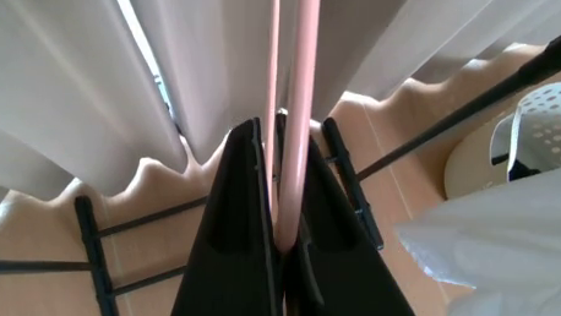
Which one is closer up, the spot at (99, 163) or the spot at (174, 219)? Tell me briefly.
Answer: Looks like the spot at (99, 163).
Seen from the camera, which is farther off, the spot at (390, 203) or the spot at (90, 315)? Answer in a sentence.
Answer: The spot at (390, 203) is further away.
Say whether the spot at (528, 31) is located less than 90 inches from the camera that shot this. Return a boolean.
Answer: True
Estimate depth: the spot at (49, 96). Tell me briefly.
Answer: Roughly 22.3 inches.
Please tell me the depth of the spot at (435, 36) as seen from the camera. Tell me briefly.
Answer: About 35.6 inches from the camera.
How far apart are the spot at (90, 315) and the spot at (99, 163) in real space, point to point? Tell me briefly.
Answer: Roughly 17.9 inches in a straight line.
